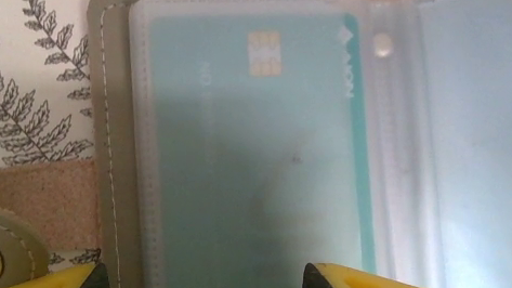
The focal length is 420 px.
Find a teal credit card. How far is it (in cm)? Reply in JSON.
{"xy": [253, 166], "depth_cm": 10.4}
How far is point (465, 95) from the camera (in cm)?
11.9
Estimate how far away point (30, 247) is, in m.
0.090
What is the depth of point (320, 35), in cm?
11.1
